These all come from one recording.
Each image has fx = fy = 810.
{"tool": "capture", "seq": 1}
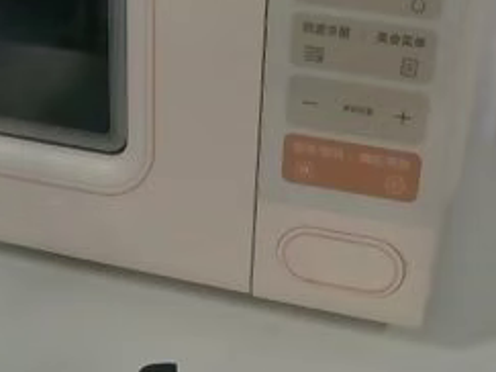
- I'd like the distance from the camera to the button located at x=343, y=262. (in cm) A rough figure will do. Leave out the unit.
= 36
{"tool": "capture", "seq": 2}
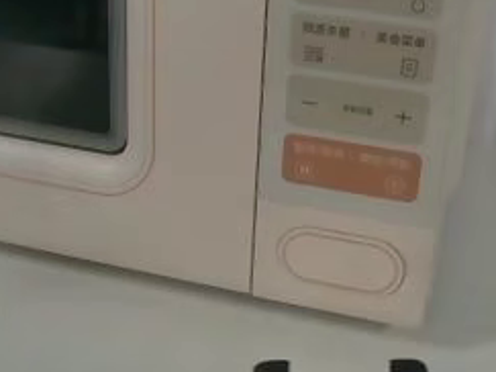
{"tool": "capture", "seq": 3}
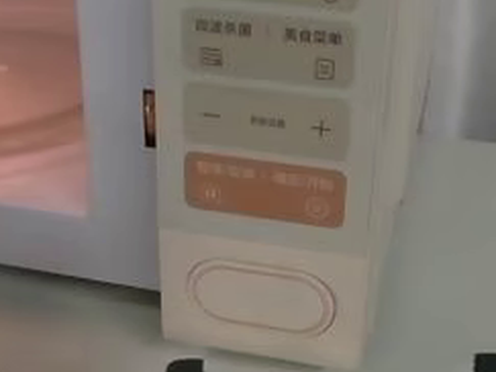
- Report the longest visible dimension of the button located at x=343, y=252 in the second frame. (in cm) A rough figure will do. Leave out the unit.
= 6
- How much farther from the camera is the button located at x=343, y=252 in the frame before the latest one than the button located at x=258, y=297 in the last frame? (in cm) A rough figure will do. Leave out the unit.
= 5
